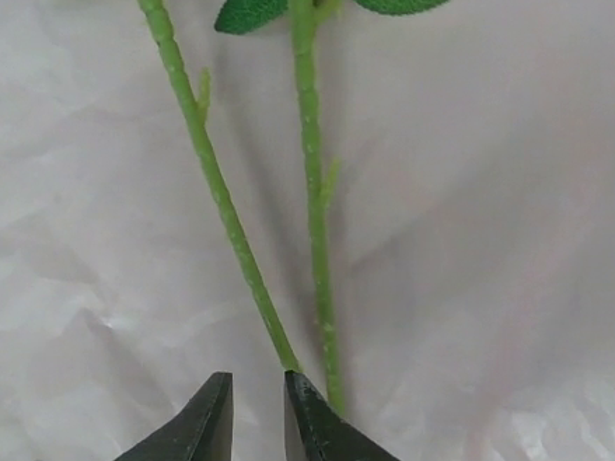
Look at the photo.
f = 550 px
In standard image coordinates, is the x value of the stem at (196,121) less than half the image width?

yes

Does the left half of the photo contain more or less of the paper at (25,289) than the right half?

more

